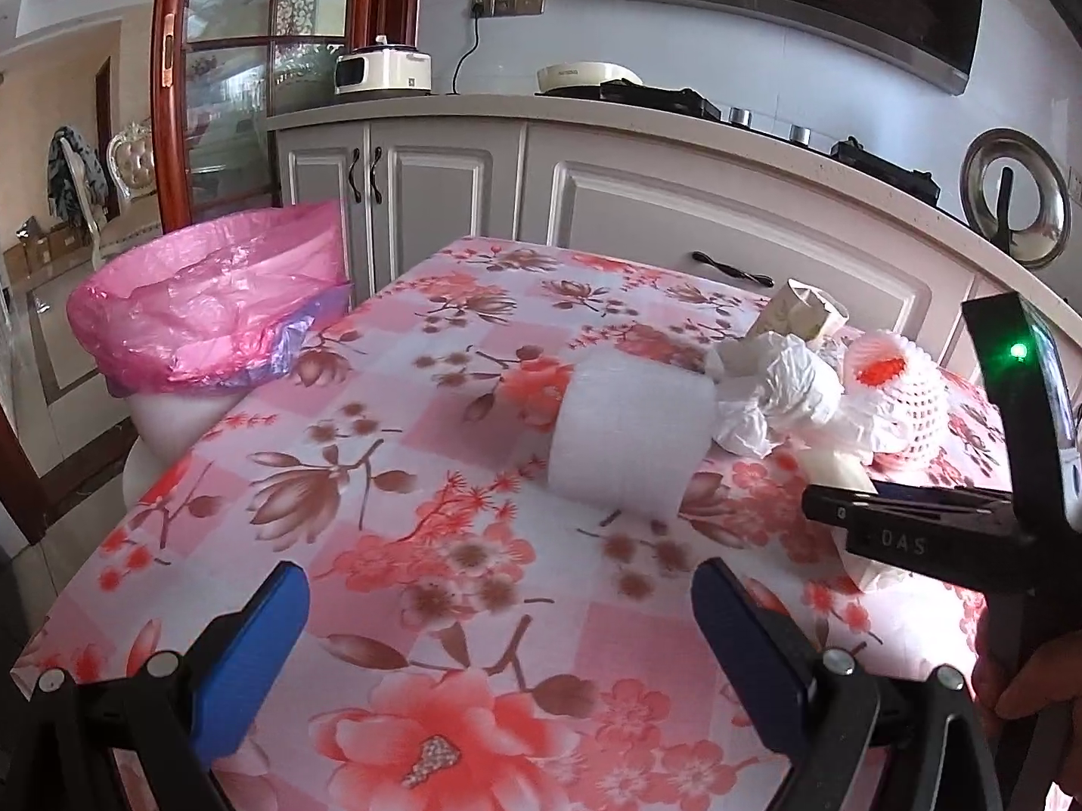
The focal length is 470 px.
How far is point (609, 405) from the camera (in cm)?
19.6
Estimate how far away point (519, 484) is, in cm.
22.5
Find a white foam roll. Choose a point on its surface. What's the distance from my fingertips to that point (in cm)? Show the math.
Where the fingertips would meet: at (501, 557), depth ≈ 13.1 cm
White foam roll: at (635, 420), depth ≈ 19.1 cm
Ahead = object depth - fingertip depth = 19.1 - 13.1 = 6.0 cm
Right of the fingertips ≈ 5.6 cm
Down from the fingertips ≈ -4.1 cm
Distance = sqrt(ahead^2 + right^2 + down^2) = sqrt(6.0^2 + 5.6^2 + (-4.1)^2) = 9.2 cm
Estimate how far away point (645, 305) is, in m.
0.415
